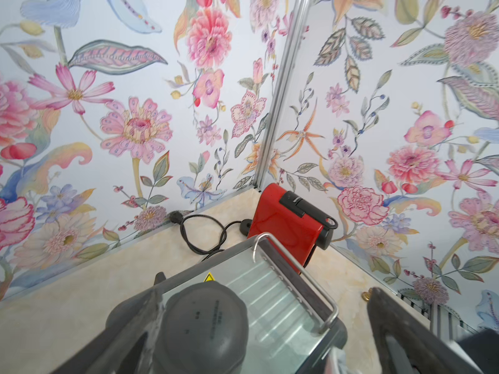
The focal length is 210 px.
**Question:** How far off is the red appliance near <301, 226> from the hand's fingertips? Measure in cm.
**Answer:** 43.1

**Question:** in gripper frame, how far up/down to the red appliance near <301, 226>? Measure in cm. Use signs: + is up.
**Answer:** -23.5

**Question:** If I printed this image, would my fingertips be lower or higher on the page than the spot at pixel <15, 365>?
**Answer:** higher

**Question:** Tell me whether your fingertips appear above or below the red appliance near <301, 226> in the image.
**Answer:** below

